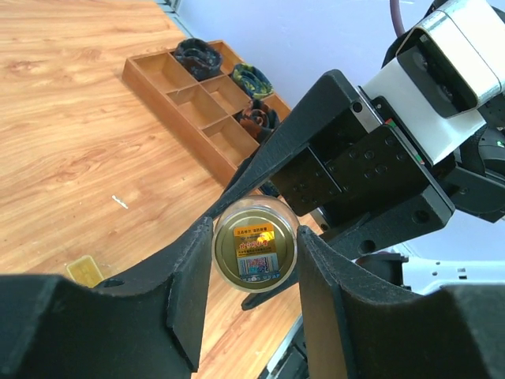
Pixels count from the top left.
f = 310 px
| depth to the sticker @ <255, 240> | 14.0 cm |
